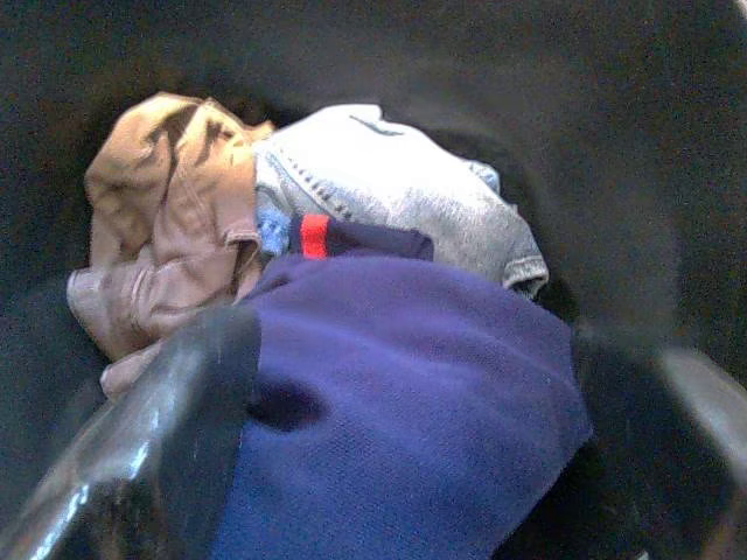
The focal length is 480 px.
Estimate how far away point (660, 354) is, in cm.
7.3
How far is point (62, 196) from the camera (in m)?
0.211
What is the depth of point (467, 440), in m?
0.098
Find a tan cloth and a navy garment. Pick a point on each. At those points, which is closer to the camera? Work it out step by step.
Tan cloth: at (169, 181), depth ≈ 23.3 cm
Navy garment: at (418, 414), depth ≈ 10.0 cm
Comparison: 10.0 < 23.3
Answer: navy garment
